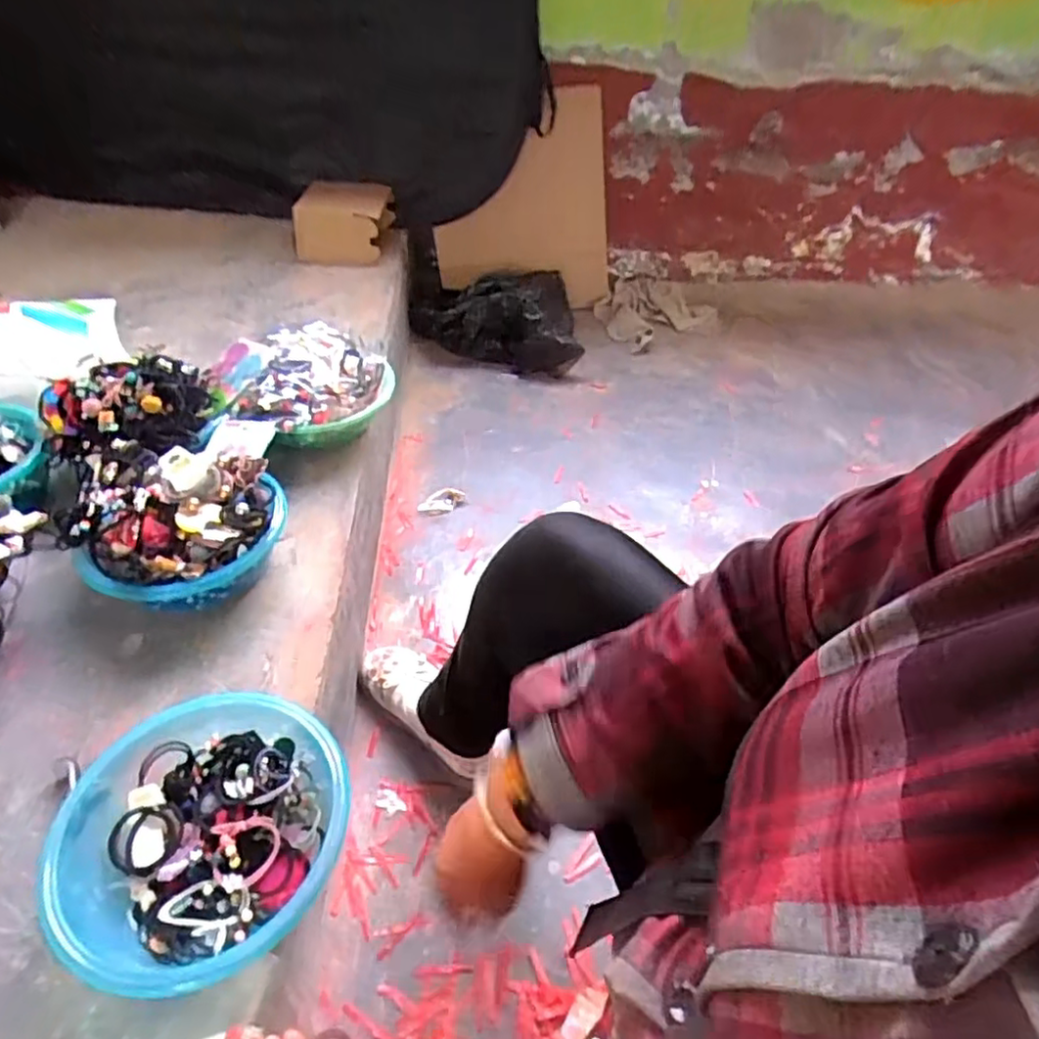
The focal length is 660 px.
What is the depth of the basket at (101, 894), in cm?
55.2
